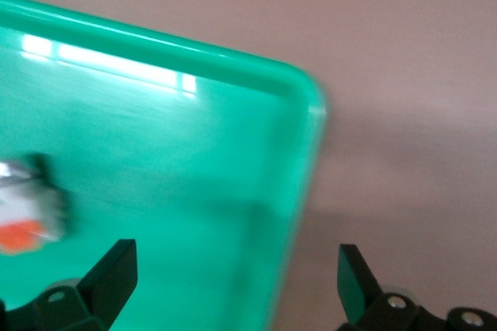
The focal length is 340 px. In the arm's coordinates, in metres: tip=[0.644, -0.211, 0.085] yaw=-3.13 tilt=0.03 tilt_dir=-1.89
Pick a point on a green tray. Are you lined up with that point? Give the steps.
Green tray: pixel (238, 68)
Going straight down, the gripper lands at: (244, 210)
Gap right in the picture: about 0.000 m
Gap up in the picture: about 0.100 m
Picture right, in the arm's axes = (cos(yaw), sin(yaw)) = (cos(-3.13), sin(-3.13)) = (-1.000, -0.012)
Picture up, in the arm's axes = (-sin(yaw), cos(yaw)) = (0.012, -1.000)
Move = gap right * picture right + gap up * picture up = 0.000 * (-1.000, -0.012) + 0.100 * (0.012, -1.000) = (0.001, -0.100) m
Target = tip + move = (0.644, -0.211) + (0.001, -0.100) = (0.645, -0.311) m
Distance to move = sqrt(0.001^2 + (-0.100)^2) = 0.100 m
Lined up (within 0.02 m)? 0.100 >= 0.02, so no
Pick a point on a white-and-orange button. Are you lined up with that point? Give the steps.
White-and-orange button: pixel (18, 205)
Going straight down, the gripper lands at: (244, 210)
Gap right in the picture: about -0.147 m
Gap up in the picture: about 0.015 m
Picture right, in the arm's axes = (cos(yaw), sin(yaw)) = (cos(-3.13), sin(-3.13)) = (-1.000, -0.012)
Picture up, in the arm's axes = (-sin(yaw), cos(yaw)) = (0.012, -1.000)
Move = gap right * picture right + gap up * picture up = -0.147 * (-1.000, -0.012) + 0.015 * (0.012, -1.000) = (0.147, -0.013) m
Target = tip + move = (0.644, -0.211) + (0.147, -0.013) = (0.791, -0.224) m
Distance to move = sqrt(0.147^2 + (-0.013)^2) = 0.148 m
Lined up (within 0.02 m)? 0.148 >= 0.02, so no
